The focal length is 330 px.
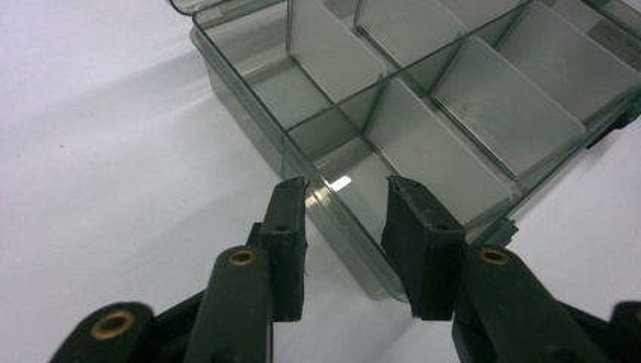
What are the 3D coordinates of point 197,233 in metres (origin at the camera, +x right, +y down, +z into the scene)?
(-0.049, 0.021, 0.131)

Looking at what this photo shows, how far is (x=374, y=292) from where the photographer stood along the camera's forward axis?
0.413 feet

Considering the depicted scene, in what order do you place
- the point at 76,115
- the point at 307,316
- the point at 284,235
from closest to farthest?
the point at 284,235 → the point at 307,316 → the point at 76,115

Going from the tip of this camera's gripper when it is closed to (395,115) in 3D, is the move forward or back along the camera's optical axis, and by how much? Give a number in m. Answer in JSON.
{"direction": "forward", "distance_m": 0.019}

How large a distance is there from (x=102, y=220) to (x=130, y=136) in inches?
1.56

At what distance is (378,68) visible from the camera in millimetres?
126

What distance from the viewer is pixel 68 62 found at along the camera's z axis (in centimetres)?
16.0

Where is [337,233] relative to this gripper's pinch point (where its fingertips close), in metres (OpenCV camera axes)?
(-0.003, 0.012, 0.012)

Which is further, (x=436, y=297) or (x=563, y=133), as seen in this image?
(x=563, y=133)

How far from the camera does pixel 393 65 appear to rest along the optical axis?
0.185 m

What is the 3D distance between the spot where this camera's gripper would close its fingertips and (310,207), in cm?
2.4

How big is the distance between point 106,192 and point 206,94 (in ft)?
0.209

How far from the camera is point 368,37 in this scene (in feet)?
0.628

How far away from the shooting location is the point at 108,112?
0.493 feet

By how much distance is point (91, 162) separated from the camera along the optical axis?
138mm

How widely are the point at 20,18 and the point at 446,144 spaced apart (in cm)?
21.7

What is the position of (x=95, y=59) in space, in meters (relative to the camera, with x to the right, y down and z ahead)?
(-0.113, -0.061, 0.163)

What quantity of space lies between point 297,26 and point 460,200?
4.24 inches

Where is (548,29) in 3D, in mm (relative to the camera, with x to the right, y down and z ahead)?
(112, -75, 160)

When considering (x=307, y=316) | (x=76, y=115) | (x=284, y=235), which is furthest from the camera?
(x=76, y=115)

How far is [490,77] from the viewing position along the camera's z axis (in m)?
0.143

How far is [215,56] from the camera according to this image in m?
0.121

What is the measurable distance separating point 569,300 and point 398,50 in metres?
0.144

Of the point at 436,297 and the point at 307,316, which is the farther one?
the point at 307,316

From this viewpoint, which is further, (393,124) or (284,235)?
(393,124)

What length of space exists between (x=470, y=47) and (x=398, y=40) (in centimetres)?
4.4

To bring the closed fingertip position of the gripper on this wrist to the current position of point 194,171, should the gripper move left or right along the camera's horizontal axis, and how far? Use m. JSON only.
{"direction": "left", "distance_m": 0.065}
